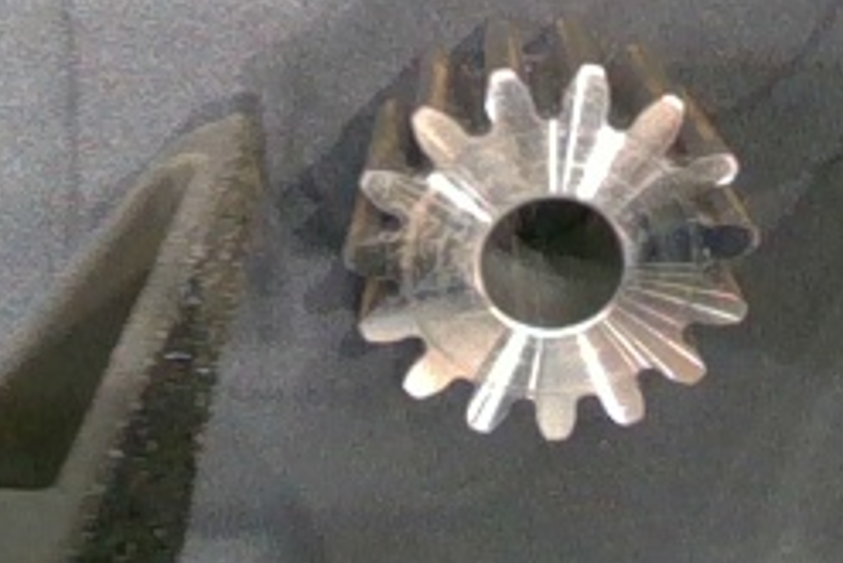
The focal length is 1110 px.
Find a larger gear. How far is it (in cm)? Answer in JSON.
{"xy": [554, 230], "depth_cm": 11.8}
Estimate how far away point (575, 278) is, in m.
0.116
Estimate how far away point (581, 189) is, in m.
0.107
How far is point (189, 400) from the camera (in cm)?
9.6
